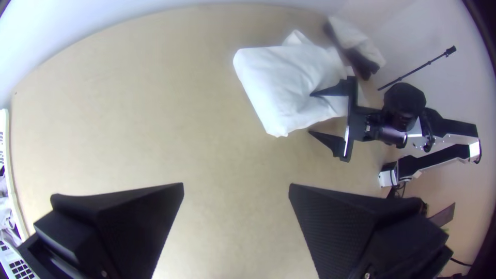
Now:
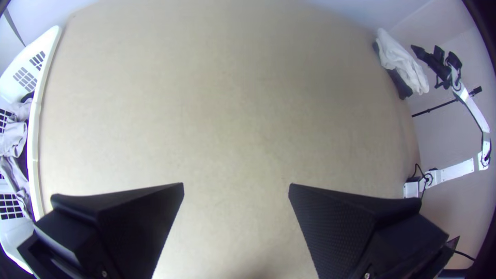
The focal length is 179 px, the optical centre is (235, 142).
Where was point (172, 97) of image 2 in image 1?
[102, 173]
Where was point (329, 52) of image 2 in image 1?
hidden
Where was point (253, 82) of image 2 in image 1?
[170, 135]
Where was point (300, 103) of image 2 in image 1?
[227, 140]
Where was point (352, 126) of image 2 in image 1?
[299, 141]
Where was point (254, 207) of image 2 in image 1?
[198, 254]
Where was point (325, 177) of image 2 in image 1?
[269, 209]
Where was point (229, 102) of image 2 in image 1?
[150, 165]
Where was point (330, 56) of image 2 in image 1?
hidden
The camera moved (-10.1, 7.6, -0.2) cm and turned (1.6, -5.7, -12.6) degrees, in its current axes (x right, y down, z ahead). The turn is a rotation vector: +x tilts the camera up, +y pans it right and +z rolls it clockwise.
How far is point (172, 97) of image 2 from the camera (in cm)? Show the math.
Match in image 1: (102, 173)
Lens distortion: too large to triangulate
Depth by eye ~ 24.2 cm
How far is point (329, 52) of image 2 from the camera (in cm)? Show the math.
Match in image 1: hidden, so can't triangulate
Depth by eye ~ 36.9 cm
